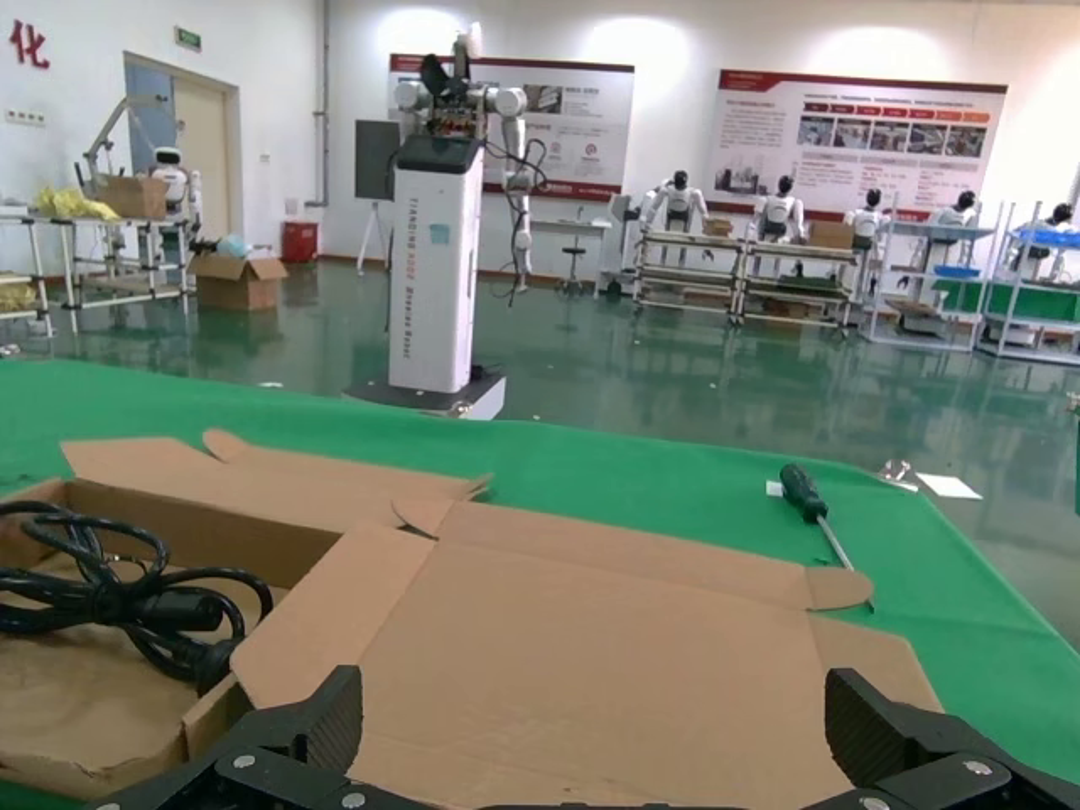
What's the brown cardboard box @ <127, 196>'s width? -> The brown cardboard box @ <127, 196> has a width of 26.8 centimeters.
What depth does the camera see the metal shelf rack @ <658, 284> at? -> By my estimate, the metal shelf rack @ <658, 284> is 617.2 centimeters from the camera.
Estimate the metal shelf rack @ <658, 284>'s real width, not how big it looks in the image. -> For the metal shelf rack @ <658, 284>, the width is 91.0 centimeters.
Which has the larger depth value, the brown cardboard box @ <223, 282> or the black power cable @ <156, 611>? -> As for the brown cardboard box @ <223, 282> and the black power cable @ <156, 611>, the farther away is the brown cardboard box.
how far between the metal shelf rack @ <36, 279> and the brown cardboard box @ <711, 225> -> The straight-line distance between the metal shelf rack @ <36, 279> and the brown cardboard box @ <711, 225> is 510.1 centimeters.
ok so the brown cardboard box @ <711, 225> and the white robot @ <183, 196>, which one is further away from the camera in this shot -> Between the brown cardboard box @ <711, 225> and the white robot @ <183, 196>, the greater distance from the camera belongs to the brown cardboard box.
